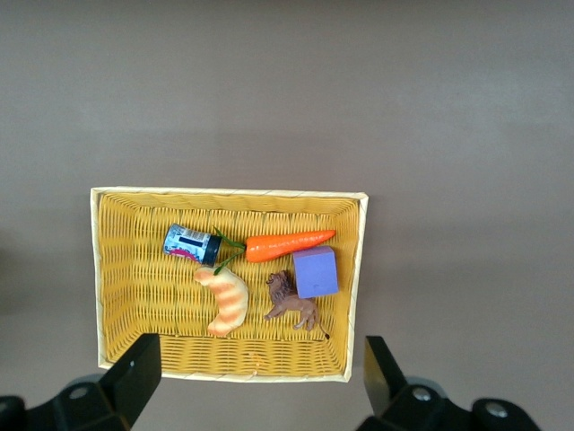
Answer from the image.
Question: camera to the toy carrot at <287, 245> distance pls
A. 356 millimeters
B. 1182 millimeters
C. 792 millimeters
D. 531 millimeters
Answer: D

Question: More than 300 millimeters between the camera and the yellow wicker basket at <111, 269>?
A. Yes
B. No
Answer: A

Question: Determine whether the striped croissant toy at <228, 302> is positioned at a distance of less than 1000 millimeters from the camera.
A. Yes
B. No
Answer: A

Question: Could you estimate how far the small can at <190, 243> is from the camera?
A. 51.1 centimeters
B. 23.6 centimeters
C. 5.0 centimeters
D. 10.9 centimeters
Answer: A

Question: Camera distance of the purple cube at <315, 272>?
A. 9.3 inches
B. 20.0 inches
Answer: B

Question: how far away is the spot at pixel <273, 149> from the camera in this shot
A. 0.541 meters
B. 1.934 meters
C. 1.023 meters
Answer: A

